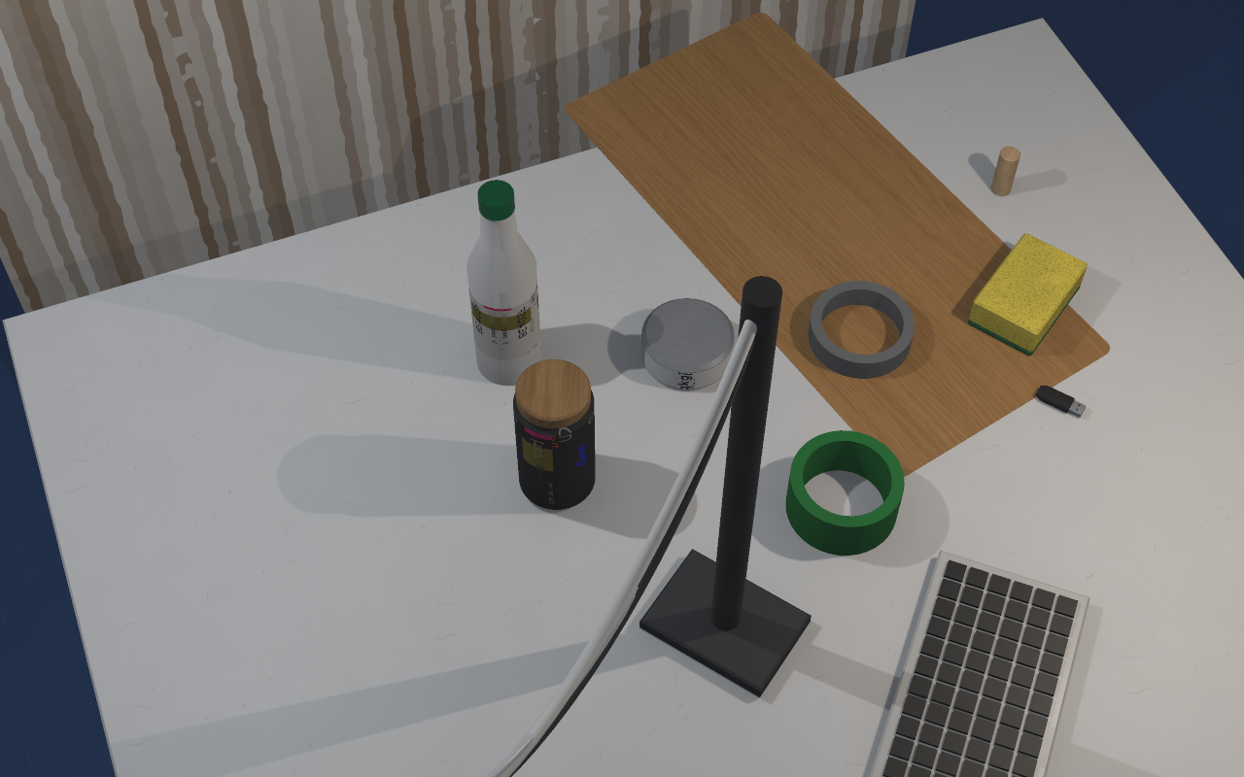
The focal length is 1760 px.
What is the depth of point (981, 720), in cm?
140.9
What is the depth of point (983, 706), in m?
1.416
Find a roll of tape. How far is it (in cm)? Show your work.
Location: (855, 460)
Endpoints: (832, 554), (856, 433)
Size in pixels = √((856 - 832)² + (554 - 433)²) = 123 px
Real size ≈ 10.8 cm
Depth = focal length × real size / size in pixels = 1760 × 10.8 / 123 = 154.5 cm
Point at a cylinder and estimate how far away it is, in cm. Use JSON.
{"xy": [1005, 171], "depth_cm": 172.1}
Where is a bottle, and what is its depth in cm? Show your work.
Location: (502, 290)
Endpoints: (469, 285), (536, 280)
Size in pixels = √((536 - 469)² + (285 - 280)²) = 67 px
Real size ≈ 5.8 cm
Depth = focal length × real size / size in pixels = 1760 × 5.8 / 67 = 152.4 cm
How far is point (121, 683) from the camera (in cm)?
144.3
